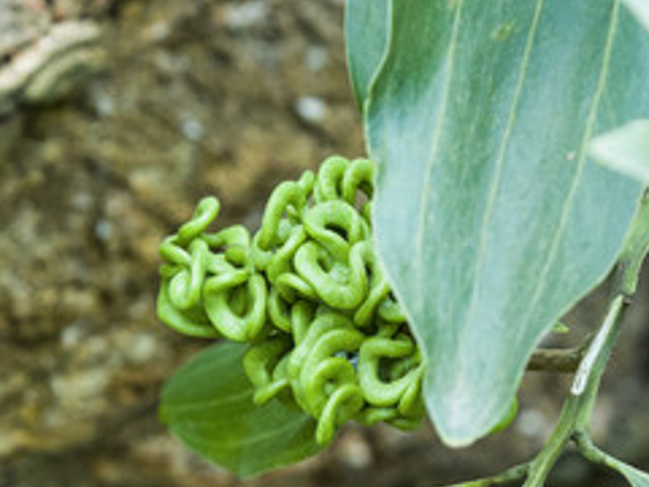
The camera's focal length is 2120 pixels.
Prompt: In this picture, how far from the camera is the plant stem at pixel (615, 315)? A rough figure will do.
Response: About 35 cm

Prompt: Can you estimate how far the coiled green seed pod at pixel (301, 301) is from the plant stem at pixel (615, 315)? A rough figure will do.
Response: About 5 cm

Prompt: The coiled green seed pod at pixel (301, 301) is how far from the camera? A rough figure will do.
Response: About 35 cm

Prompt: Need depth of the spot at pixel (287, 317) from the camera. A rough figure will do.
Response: About 35 cm

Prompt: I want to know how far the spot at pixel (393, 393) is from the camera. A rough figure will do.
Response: About 34 cm

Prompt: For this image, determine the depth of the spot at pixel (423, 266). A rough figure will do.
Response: About 31 cm

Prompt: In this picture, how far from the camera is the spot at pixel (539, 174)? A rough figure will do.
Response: About 32 cm

